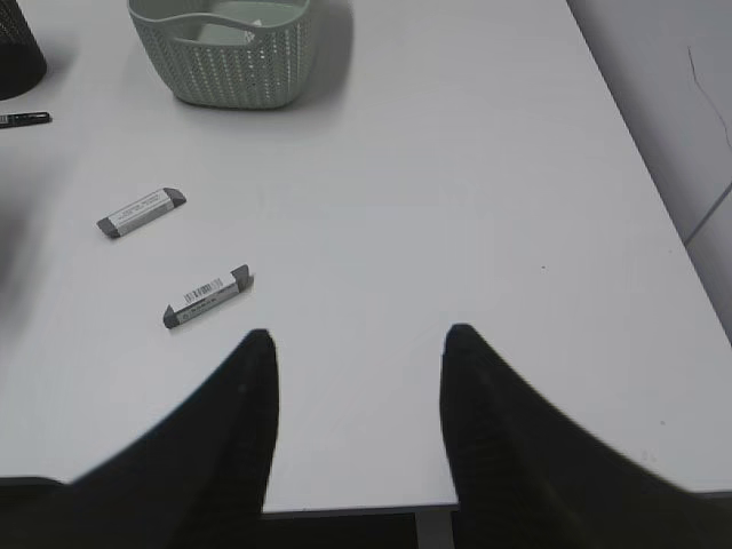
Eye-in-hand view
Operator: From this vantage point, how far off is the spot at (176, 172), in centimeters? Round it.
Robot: 46 cm.
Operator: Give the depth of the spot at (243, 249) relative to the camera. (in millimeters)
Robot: 414 mm.
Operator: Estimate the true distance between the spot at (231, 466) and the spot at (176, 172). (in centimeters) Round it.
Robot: 41 cm.
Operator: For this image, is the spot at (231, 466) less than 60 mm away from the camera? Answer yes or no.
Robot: No.
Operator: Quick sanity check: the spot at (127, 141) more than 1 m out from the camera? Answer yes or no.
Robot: No.
